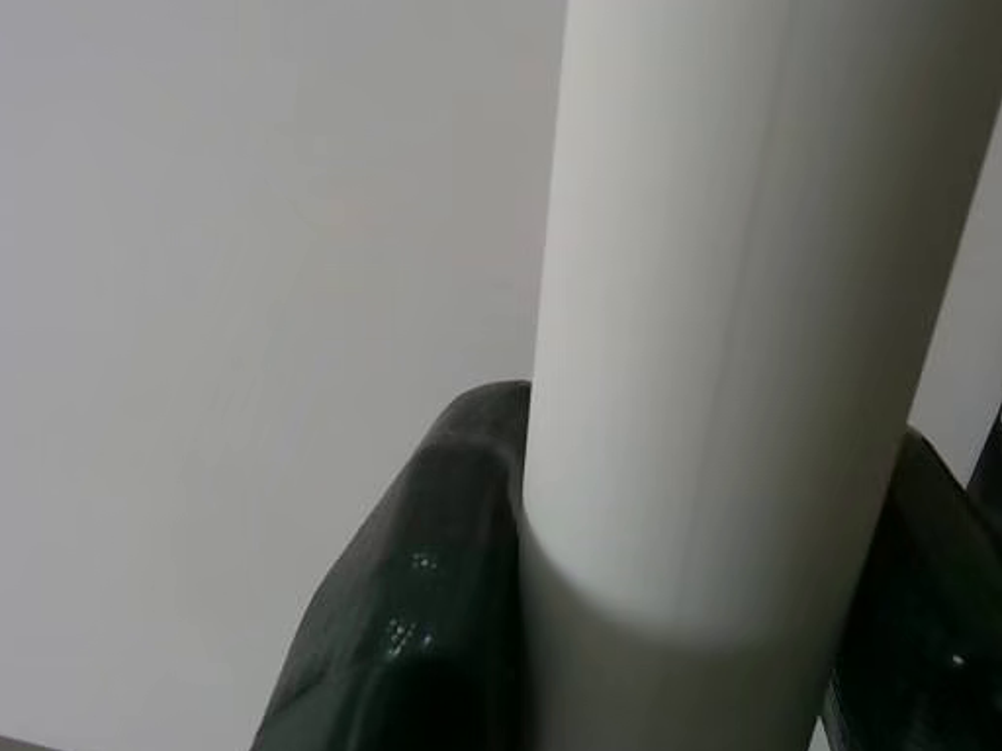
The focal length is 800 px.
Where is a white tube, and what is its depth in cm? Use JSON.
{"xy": [793, 38], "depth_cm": 5.4}
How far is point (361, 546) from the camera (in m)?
0.063
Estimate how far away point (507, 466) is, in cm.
6.8
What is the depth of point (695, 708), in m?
0.064
